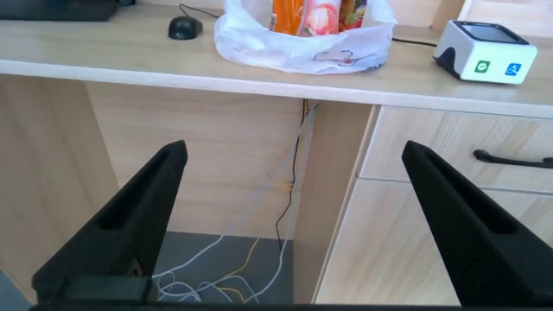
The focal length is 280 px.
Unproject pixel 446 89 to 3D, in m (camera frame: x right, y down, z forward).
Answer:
(0.246, -0.106, 0.403)

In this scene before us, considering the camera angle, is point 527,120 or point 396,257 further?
point 396,257

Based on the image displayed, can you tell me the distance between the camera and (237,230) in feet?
4.213

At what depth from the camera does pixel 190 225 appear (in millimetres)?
1287

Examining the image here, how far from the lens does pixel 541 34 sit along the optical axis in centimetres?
71.3

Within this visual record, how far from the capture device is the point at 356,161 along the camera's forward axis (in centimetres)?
45.7

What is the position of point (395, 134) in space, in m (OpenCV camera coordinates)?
(0.179, -0.042, 0.420)

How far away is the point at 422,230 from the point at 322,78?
367 mm

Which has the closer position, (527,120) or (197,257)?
(527,120)

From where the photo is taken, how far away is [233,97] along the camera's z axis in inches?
34.86

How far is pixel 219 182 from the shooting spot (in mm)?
1113

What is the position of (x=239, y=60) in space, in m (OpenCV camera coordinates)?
(-0.052, -0.151, 0.414)

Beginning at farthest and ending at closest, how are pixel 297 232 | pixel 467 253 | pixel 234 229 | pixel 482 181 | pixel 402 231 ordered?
pixel 234 229 > pixel 297 232 > pixel 402 231 > pixel 482 181 > pixel 467 253

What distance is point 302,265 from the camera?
3.061ft

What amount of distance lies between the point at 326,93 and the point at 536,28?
71.3 centimetres

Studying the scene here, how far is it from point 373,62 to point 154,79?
326 mm

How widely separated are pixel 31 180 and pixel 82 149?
0.604 feet

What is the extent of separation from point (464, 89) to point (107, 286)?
0.484 meters

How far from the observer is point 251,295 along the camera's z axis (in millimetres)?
1111

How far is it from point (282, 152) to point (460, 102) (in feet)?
2.165

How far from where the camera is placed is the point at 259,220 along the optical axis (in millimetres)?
1234

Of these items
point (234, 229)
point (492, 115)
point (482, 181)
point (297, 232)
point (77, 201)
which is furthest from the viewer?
point (234, 229)
